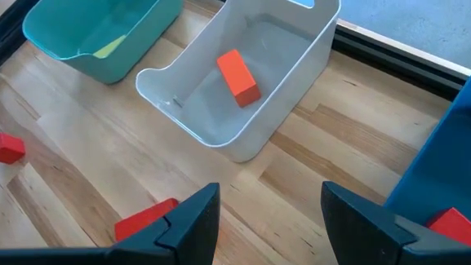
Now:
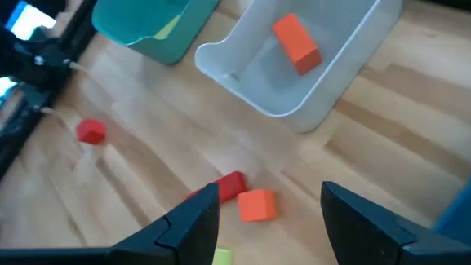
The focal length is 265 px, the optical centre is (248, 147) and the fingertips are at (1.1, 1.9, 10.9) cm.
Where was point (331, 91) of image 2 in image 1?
[268, 125]
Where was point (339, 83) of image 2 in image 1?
[274, 118]
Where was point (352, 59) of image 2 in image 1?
[286, 97]
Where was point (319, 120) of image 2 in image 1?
[256, 151]
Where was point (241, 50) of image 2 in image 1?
[184, 79]
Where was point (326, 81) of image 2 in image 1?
[263, 114]
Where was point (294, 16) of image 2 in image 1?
[237, 52]
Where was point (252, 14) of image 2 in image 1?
[198, 45]
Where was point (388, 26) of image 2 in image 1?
[318, 71]
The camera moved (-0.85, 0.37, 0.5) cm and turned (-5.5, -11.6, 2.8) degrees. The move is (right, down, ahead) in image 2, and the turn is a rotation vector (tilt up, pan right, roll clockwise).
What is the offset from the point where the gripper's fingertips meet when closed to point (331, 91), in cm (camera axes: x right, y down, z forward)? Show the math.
Match in image 1: (268, 125)
Lens distortion: small
Corrected for the turn = (268, 125) rotated by (5.5, 11.6, -2.8) degrees = (322, 95)
Shift in x = 322 - 331 = -9 px, too small to triangulate
Estimated depth ≈ 25.2 cm
Right of the camera = (x - centre x) * depth / focal length = (331 - 248) * 25.2 / 265 = 7.9 cm
Down from the camera = (y - centre y) * depth / focal length = (91 - 147) * 25.2 / 265 = -5.3 cm
Offset = (right, down, depth) - fingertips = (7.9, -5.3, 25.2) - (1.1, 1.9, 10.9) = (6.8, -7.2, 14.3) cm
Between the fingers? no
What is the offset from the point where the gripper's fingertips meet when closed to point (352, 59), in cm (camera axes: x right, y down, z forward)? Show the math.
Match in image 1: (286, 97)
Lens distortion: small, but the point shifts too little to triangulate reliably
Estimated depth ≈ 24.2 cm
Right of the camera = (x - centre x) * depth / focal length = (352 - 248) * 24.2 / 265 = 9.5 cm
Down from the camera = (y - centre y) * depth / focal length = (59 - 147) * 24.2 / 265 = -8.0 cm
Offset = (right, down, depth) - fingertips = (9.5, -8.0, 24.2) - (1.1, 1.9, 10.9) = (8.4, -9.9, 13.3) cm
Between the fingers? no
